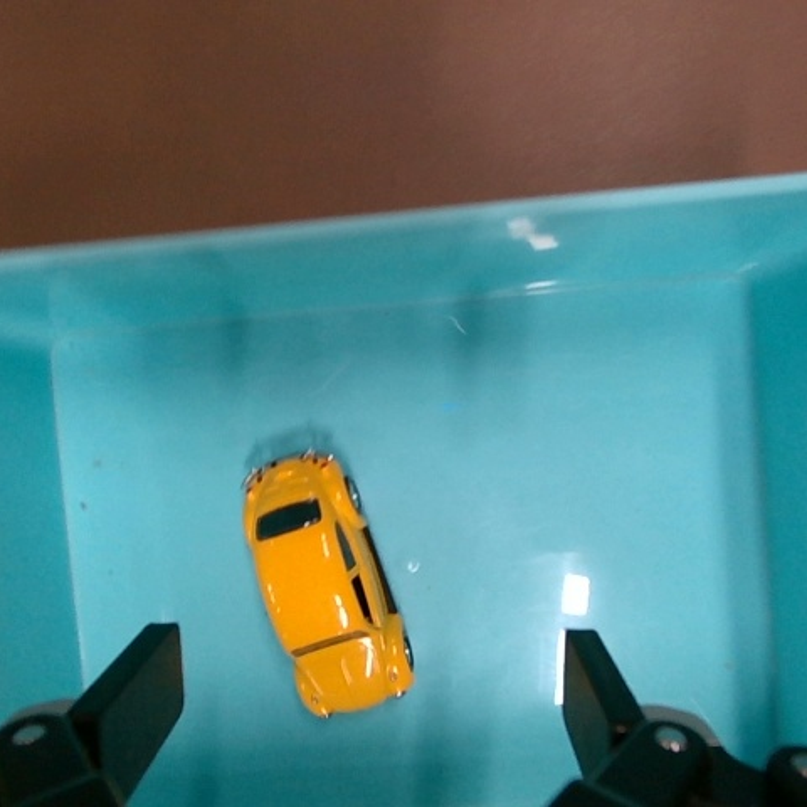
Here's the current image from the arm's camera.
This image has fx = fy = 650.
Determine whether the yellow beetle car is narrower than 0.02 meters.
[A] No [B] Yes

A

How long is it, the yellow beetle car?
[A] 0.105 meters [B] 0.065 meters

A

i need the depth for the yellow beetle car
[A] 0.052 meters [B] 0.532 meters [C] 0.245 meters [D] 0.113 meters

C

